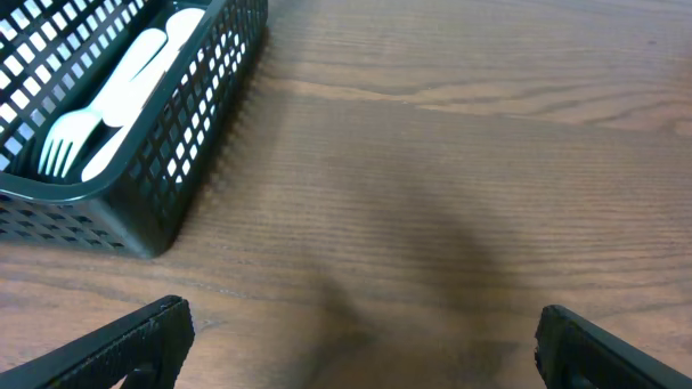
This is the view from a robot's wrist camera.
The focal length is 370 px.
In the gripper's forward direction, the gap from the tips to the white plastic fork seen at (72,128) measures 167 mm.
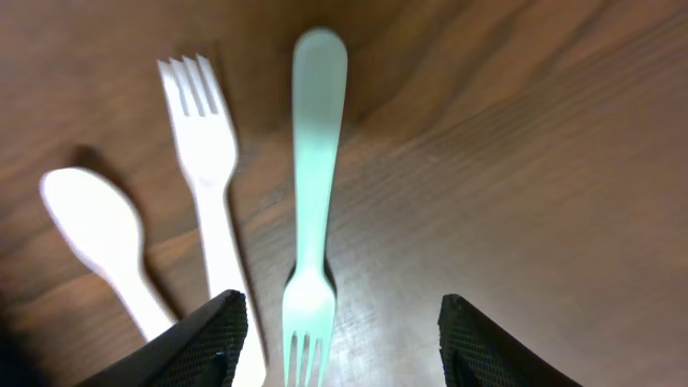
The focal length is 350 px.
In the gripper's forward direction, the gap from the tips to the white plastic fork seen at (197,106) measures 82 mm.
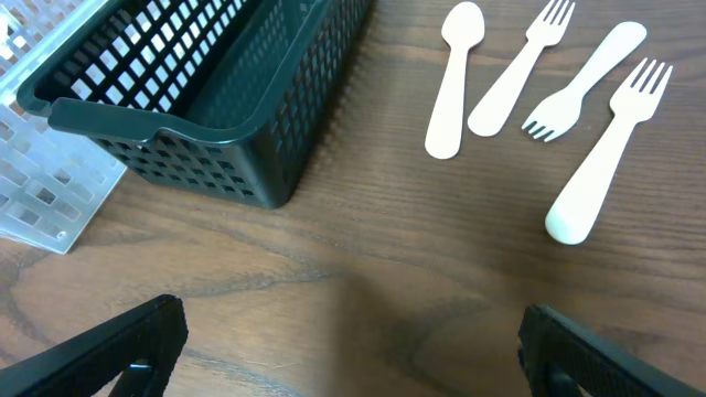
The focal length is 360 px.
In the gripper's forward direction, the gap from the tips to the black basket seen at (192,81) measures 213 mm.
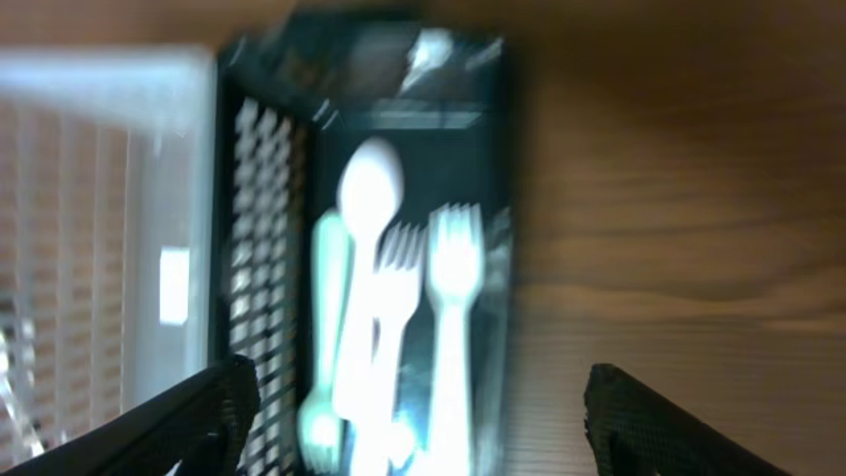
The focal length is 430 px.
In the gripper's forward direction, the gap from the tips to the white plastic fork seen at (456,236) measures 147 mm.
